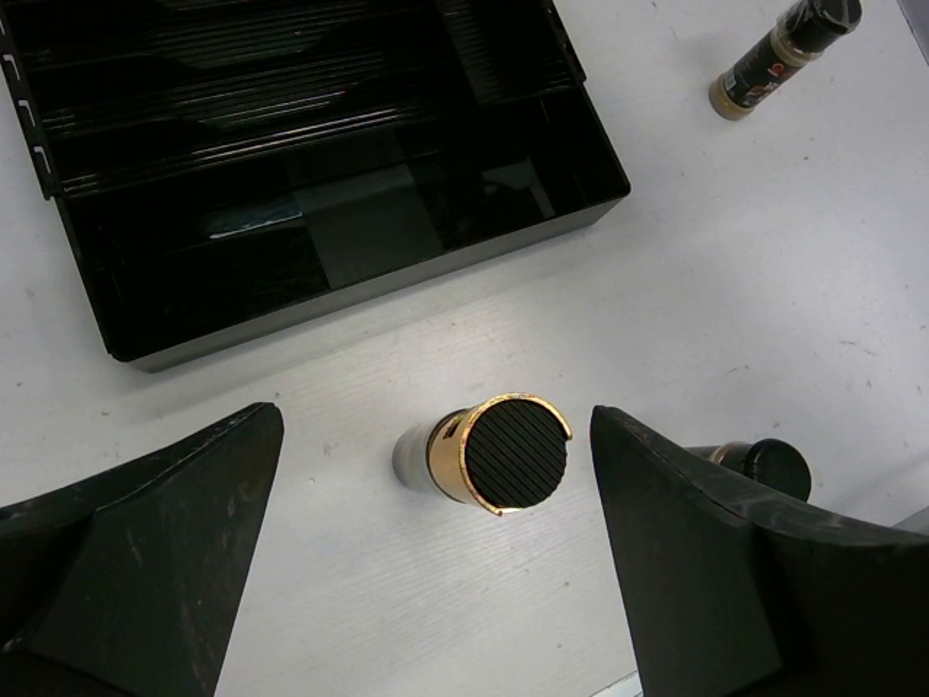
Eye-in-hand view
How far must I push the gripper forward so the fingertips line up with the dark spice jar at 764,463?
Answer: 0.063 metres forward.
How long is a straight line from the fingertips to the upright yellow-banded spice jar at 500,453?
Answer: roughly 0.054 metres
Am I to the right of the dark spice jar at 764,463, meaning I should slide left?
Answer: No.
